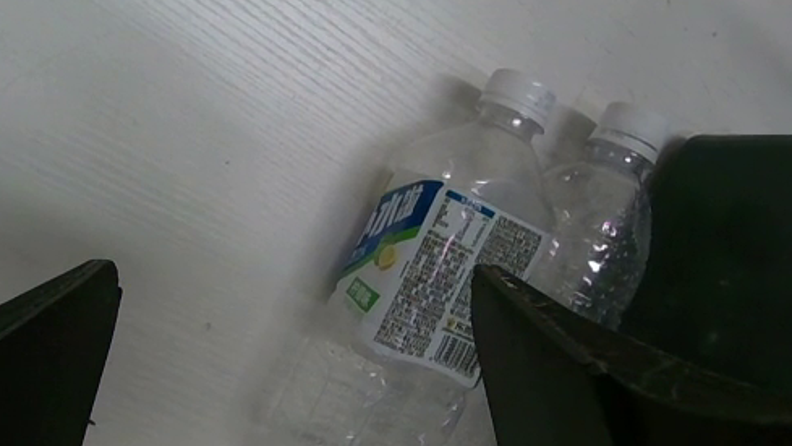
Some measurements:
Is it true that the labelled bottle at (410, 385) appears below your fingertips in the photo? yep
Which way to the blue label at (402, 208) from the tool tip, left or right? right
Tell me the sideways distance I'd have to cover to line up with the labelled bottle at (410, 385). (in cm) 4.4 centimetres to the right
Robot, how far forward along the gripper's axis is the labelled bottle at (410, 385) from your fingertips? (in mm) 25 millimetres
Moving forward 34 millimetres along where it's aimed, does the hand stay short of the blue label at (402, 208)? yep
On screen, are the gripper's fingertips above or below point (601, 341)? above
